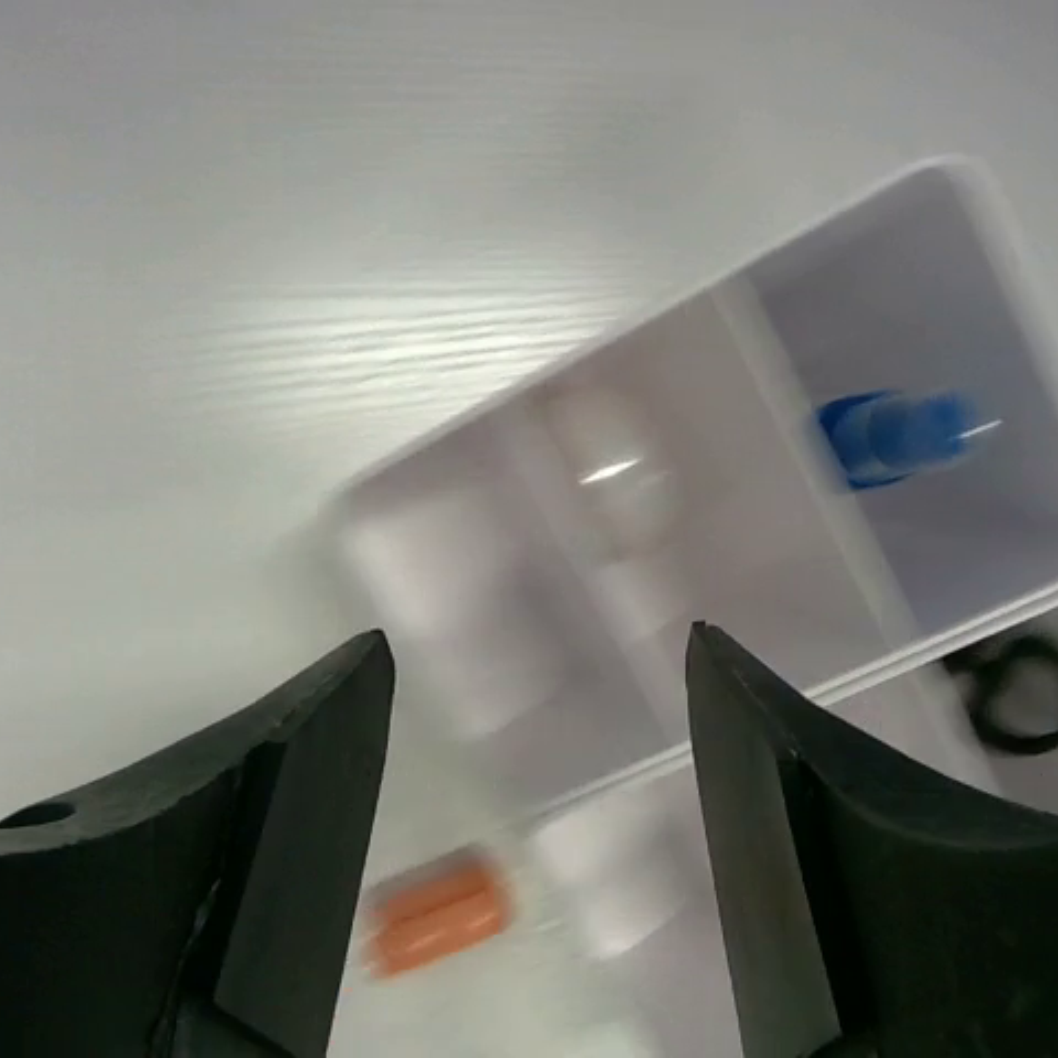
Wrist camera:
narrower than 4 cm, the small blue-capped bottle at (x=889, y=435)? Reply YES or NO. YES.
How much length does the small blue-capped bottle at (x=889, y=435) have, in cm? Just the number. 3.3
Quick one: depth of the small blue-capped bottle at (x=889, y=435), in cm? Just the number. 19.3
